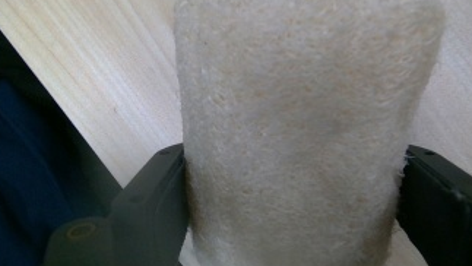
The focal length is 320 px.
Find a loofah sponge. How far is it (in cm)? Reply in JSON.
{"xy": [298, 167], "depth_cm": 6.8}
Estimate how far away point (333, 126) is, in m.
0.064
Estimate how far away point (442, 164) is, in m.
0.083
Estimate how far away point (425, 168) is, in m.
0.083
